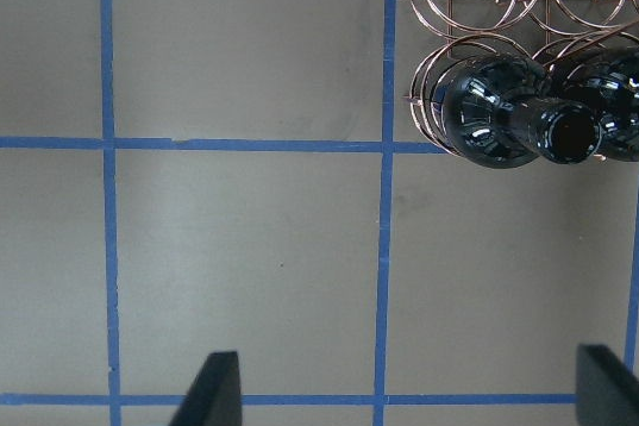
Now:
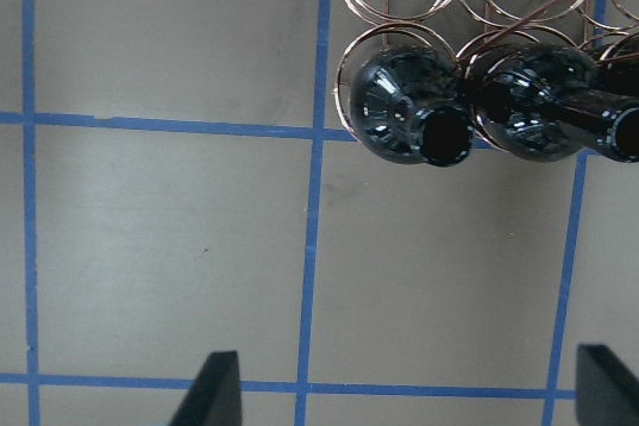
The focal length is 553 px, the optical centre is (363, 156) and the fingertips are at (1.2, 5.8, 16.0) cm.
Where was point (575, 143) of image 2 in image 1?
out of view
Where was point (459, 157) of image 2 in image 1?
[585, 155]
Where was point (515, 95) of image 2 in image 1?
[606, 98]
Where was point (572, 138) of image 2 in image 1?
out of view
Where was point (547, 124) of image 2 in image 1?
out of view
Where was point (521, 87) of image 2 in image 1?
[610, 90]
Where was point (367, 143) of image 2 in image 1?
[462, 149]
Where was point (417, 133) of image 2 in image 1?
[545, 134]
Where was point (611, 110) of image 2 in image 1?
out of view
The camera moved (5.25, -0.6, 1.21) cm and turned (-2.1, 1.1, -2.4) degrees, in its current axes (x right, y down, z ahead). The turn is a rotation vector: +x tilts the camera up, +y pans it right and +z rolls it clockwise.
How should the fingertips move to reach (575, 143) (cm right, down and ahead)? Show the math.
Match in image 1: out of view, so can't triangulate
Depth by eye ≈ 31.1 cm
Right of the camera = (x - centre x) × depth / focal length = (575 - 363) × 31.1 / 553 = 11.9 cm
Down from the camera = (y - centre y) × depth / focal length = (143 - 156) × 31.1 / 553 = -0.7 cm
From the fingertips = (right, down, depth) - fingertips = (11.9, -0.7, 31.1) - (1.2, 5.8, 16.0) = (10.7, -6.5, 15.1) cm
If I closed now, would that point be between the fingertips? no
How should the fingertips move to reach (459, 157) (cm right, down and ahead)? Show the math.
Match in image 1: (585, 155)
Lens distortion: small
Corrected for the turn = (585, 155) rotated by (2.1, -1.1, 2.4) degrees = (573, 144)
Shift in x = 573 - 459 = 114 px
Pixels from centre = 573 - 363 = 210 px
Depth = (focal length × move right - pixels from centre × move ahead) / shift = (553 × 5.25 - 210 × 1.21) / 114 = (2903.25 - 254.1) / 114 = 2649.15 / 114 = 23.2 cm
Right of the camera = (x - centre x) × depth / focal length = (459 - 363) × 23.2 / 553 = 4.0 cm
Down from the camera = (y - centre y) × depth / focal length = (157 - 156) × 23.2 / 553 = 0.0 cm
From the fingertips = (right, down, depth) - fingertips = (4.0, 0.0, 23.2) - (1.2, 5.8, 16.0) = (2.8, -5.8, 7.2) cm
If I closed now, would that point be between the fingertips? no
